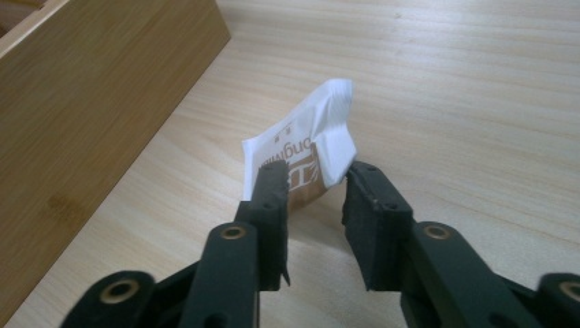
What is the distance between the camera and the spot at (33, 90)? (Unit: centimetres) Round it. Approximately 12 cm.
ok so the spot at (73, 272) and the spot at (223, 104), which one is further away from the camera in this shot The spot at (223, 104).
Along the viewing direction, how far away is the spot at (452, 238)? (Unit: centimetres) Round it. Approximately 7 cm.
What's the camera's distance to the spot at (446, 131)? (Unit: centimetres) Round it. Approximately 14 cm.
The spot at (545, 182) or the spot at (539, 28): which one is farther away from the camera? The spot at (539, 28).
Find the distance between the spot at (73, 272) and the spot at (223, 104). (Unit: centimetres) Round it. Approximately 11 cm.
